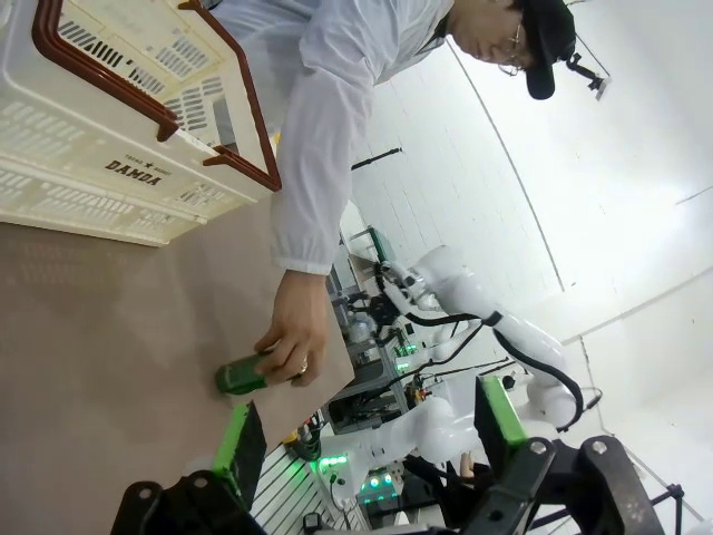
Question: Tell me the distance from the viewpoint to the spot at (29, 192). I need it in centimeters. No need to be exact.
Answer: Approximately 27 cm.

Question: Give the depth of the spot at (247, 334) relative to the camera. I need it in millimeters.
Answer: Approximately 717 mm.

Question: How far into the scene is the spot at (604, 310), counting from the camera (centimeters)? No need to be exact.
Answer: Approximately 390 cm.

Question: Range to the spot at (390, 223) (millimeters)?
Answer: Approximately 4698 mm.

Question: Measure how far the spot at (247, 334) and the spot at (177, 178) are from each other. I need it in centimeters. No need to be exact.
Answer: Approximately 40 cm.

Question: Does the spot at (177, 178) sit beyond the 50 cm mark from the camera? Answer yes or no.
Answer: No.

